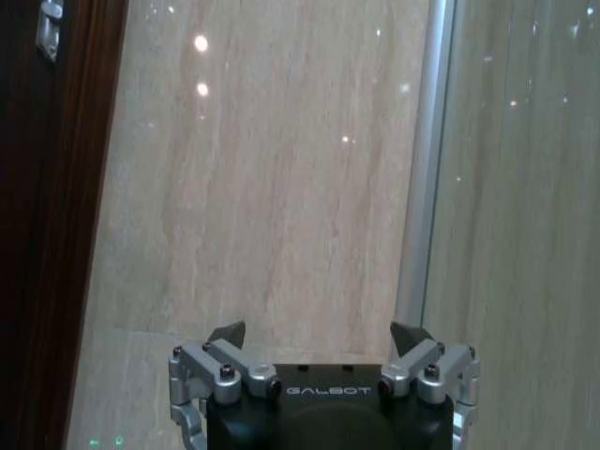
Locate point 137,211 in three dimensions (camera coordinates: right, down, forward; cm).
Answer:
(-23.3, -1.6, 42.3)

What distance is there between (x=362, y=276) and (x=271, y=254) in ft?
0.55

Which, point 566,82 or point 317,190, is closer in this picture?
point 317,190

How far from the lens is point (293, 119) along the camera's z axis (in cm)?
49.8

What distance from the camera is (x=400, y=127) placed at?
565 mm

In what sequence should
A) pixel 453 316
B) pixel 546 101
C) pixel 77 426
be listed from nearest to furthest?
pixel 77 426
pixel 453 316
pixel 546 101

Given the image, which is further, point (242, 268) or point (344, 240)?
point (344, 240)

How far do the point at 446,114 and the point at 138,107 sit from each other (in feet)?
1.68

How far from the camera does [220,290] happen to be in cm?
45.9

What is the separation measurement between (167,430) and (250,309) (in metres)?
0.17

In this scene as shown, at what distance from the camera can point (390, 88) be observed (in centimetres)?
55.7

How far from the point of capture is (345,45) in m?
0.53

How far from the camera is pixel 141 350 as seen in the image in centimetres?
42.4

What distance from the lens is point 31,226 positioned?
1.514 feet

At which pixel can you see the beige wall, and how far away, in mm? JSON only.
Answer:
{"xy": [272, 188], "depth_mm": 486}

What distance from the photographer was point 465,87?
1.943ft

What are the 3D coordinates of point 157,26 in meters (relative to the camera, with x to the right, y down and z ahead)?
(-0.209, -0.214, 0.432)

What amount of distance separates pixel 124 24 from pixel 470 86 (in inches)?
24.00
